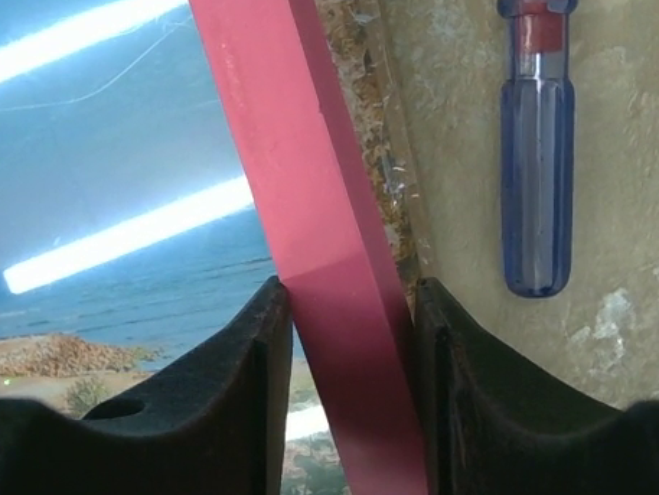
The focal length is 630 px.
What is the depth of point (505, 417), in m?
0.066
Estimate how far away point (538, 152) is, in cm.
16.4
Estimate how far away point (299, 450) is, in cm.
20.6
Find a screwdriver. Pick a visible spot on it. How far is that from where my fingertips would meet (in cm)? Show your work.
Where the fingertips would meet: pixel (355, 289), depth ≈ 15.0 cm
Screwdriver: pixel (540, 2), depth ≈ 15.7 cm
Ahead = object depth − fingertip depth = 15.7 − 15.0 = 0.7 cm
Right of the fingertips ≈ 4.6 cm
Down from the fingertips ≈ -7.1 cm
Straight-line distance = √(ahead² + right² + down²) = √(0.7² + 4.6² + (-7.1)²) = 8.5 cm
